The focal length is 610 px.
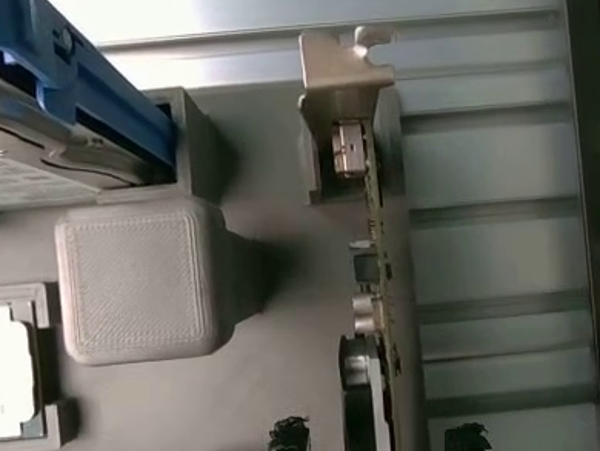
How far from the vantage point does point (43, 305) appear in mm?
239

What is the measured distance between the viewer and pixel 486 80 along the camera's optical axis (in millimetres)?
251

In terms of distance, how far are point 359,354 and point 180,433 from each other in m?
0.106

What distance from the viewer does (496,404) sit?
242 mm

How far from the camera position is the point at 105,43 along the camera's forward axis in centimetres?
26.4

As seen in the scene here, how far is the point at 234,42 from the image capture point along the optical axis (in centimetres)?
26.1

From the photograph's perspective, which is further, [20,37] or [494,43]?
[494,43]

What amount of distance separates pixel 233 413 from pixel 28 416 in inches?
3.02

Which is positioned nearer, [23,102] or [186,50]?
[23,102]

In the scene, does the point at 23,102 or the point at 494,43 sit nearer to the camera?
the point at 23,102

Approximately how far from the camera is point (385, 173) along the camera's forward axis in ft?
0.806

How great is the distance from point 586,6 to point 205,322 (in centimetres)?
20.7

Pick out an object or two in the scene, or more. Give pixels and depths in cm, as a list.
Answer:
- gpu (373, 348): 17.3 cm
- blue clip (23, 20): 10.9 cm
- grey parts holder (254, 348): 24.5 cm

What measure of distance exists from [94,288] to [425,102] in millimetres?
181

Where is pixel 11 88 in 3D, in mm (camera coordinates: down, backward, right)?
(-25, -117, -53)

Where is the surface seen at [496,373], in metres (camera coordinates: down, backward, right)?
(0.061, -0.243, 0.082)

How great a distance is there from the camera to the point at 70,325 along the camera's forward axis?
0.109 m

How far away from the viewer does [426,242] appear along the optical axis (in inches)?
9.80
